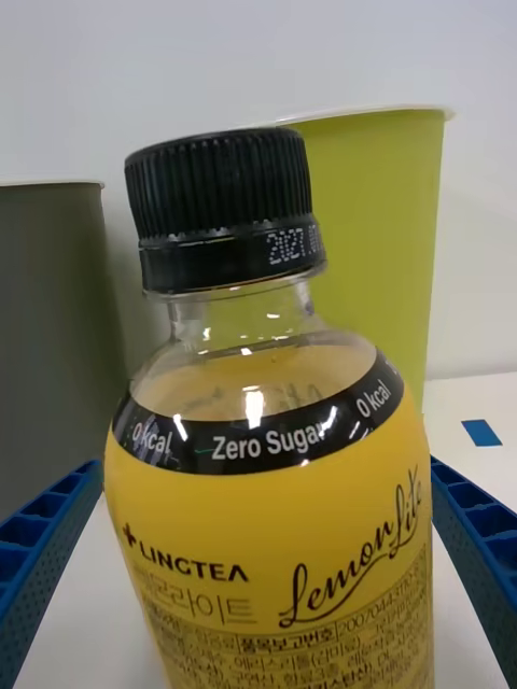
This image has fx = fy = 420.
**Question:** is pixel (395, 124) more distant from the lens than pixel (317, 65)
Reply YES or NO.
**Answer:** NO.

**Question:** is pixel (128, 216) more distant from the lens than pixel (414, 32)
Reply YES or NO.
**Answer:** YES.

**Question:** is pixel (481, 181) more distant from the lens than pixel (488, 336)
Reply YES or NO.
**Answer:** NO.

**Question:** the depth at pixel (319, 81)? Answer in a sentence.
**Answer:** The estimated depth of pixel (319, 81) from the camera is 345 millimetres.

